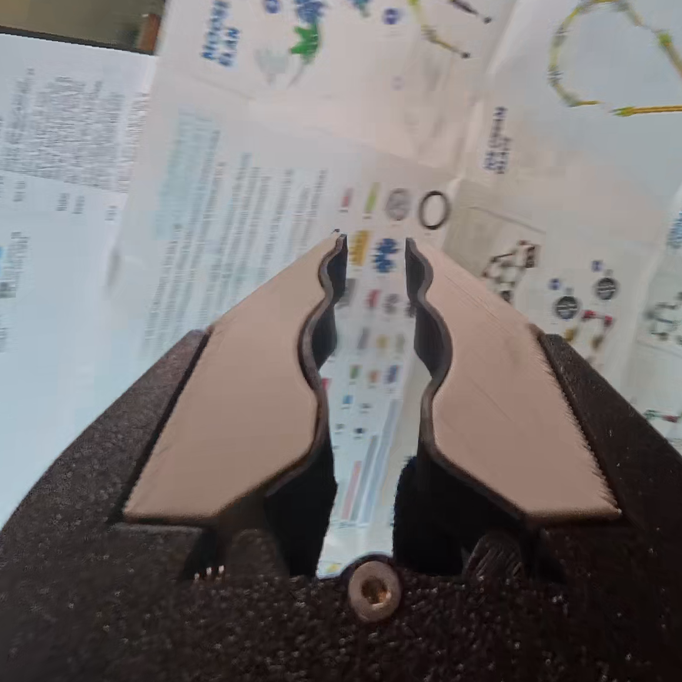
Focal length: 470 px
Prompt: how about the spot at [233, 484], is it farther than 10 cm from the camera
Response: no

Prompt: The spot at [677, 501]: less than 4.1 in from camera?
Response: yes

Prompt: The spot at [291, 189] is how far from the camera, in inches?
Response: That's 8.1 in.

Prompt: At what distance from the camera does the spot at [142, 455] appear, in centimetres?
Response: The spot at [142, 455] sits about 7.7 cm away.

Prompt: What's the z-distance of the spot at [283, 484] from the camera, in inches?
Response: Roughly 2.8 in from the viewpoint.

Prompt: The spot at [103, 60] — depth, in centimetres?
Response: Approximately 24.9 cm.

